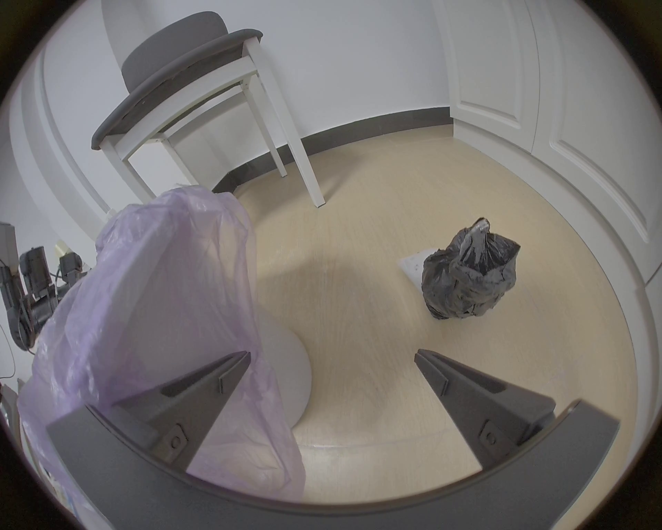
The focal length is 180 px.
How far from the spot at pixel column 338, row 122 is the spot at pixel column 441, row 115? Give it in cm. approx. 52.2 cm
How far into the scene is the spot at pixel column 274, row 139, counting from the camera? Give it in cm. approx. 71.7 cm
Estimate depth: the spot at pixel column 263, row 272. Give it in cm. approx. 37.9 cm
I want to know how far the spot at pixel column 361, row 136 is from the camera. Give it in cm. approx. 73.2 cm
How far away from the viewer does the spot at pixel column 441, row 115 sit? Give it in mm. approx. 626 mm
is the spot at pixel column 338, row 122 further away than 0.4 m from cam yes
